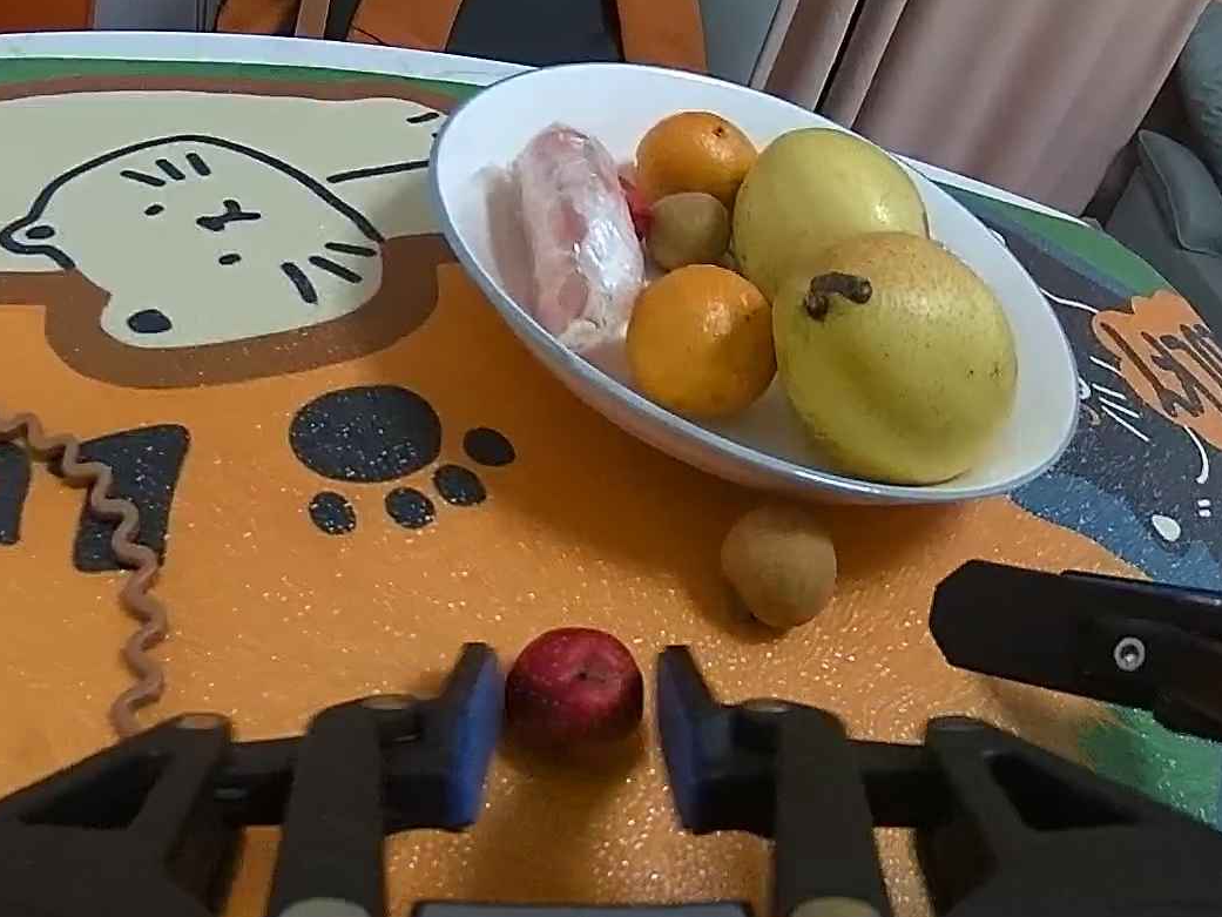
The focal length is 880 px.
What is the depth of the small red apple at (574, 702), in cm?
16.8
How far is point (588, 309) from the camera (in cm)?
21.3
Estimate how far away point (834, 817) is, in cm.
7.6
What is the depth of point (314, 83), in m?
0.329
